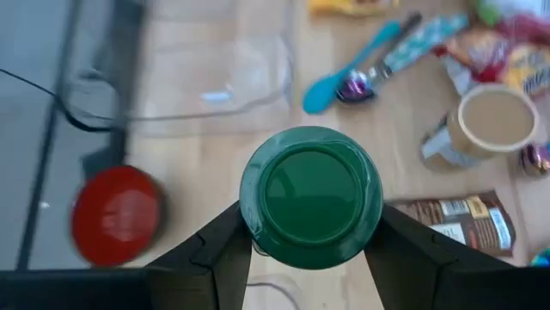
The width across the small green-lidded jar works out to 0.044 meters.
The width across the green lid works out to 0.043 meters.
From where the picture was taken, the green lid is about 0.083 meters away.
